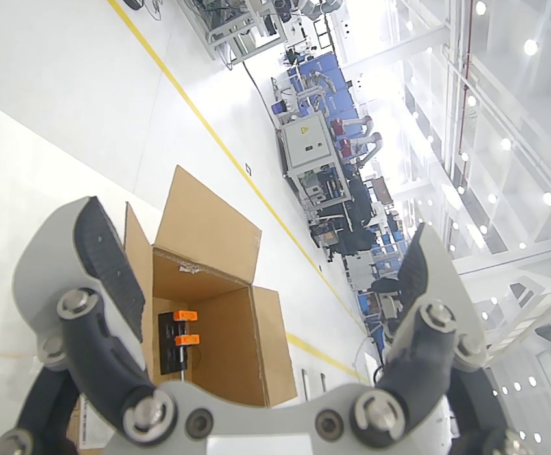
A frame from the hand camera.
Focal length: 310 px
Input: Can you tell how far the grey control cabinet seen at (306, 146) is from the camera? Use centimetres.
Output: 497.5 cm, roughly.
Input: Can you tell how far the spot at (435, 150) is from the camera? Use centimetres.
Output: 685.0 cm, roughly.
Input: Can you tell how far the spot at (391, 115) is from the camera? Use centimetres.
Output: 677.0 cm, roughly.
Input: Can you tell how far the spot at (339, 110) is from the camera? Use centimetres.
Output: 604.9 cm, roughly.
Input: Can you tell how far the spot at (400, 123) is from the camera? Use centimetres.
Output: 677.8 cm, roughly.
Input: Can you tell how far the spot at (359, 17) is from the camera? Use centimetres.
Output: 621.9 cm, roughly.
